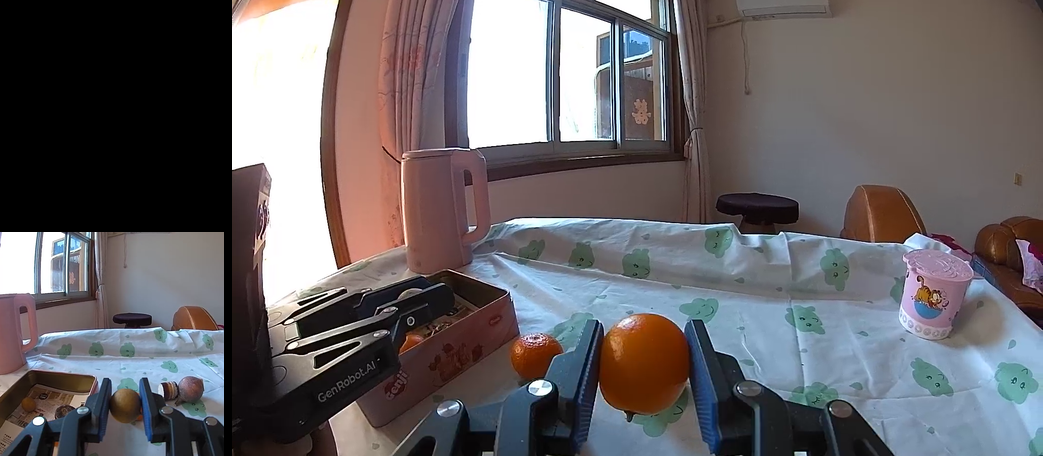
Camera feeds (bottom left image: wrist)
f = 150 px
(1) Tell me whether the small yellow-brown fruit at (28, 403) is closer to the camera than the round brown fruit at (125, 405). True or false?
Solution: false
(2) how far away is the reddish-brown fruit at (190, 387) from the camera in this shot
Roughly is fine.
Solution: about 212 millimeters
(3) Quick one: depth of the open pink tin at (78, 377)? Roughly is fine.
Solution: about 255 millimeters
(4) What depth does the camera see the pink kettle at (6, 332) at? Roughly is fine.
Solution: about 322 millimeters
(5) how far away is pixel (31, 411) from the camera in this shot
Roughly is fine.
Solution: about 213 millimeters
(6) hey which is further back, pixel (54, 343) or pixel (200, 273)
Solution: pixel (200, 273)
